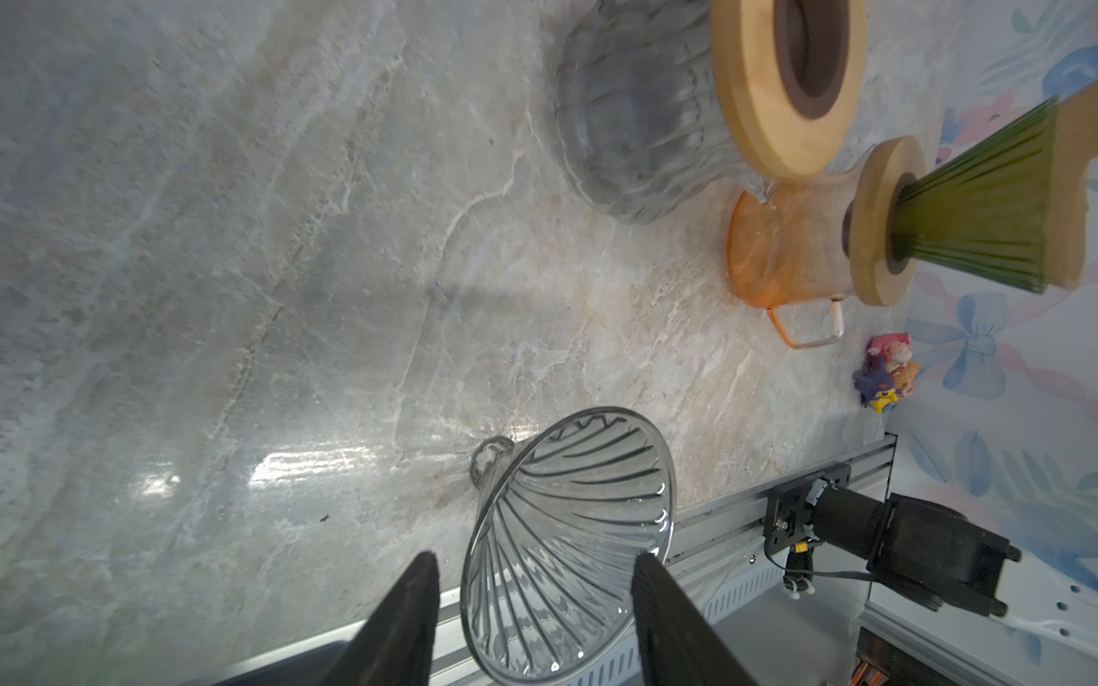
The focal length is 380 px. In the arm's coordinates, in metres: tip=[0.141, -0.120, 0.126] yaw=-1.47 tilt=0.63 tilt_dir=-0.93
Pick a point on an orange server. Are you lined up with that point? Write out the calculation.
Orange server: pixel (784, 255)
Going straight down, the gripper lands at: (474, 500)
Offset right in the picture ≈ 0.260 m
Offset up in the picture ≈ 0.085 m
Picture right, in the arm's axes = (cos(yaw), sin(yaw)) = (cos(-1.47), sin(-1.47)) = (0.101, -0.995)
Picture up, in the arm's axes = (-sin(yaw), cos(yaw)) = (0.995, 0.101)
Move = offset right · picture right + offset up · picture up = 0.260 · (0.101, -0.995) + 0.085 · (0.995, 0.101) = (0.111, -0.250) m
Goal = tip + move = (0.141, -0.120) + (0.111, -0.250) = (0.252, -0.370) m
Distance to move = √(0.111² + (-0.250)²) = 0.274 m
Lined up (within 0.02 m)? 0.274 ≥ 0.02, so no
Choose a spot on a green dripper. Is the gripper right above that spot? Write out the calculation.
Green dripper: pixel (974, 207)
Going straight down, the gripper lands at: (474, 500)
Offset right in the picture ≈ 0.266 m
Offset up in the picture ≈ 0.103 m
Picture right, in the arm's axes = (cos(yaw), sin(yaw)) = (cos(-1.47), sin(-1.47)) = (0.101, -0.995)
Picture up, in the arm's axes = (-sin(yaw), cos(yaw)) = (0.995, 0.101)
Move = offset right · picture right + offset up · picture up = 0.266 · (0.101, -0.995) + 0.103 · (0.995, 0.101) = (0.129, -0.254) m
Goal = tip + move = (0.141, -0.120) + (0.129, -0.254) = (0.270, -0.374) m
Distance to move = √(0.129² + (-0.254)²) = 0.285 m
Lined up (within 0.02 m)? 0.285 ≥ 0.02, so no
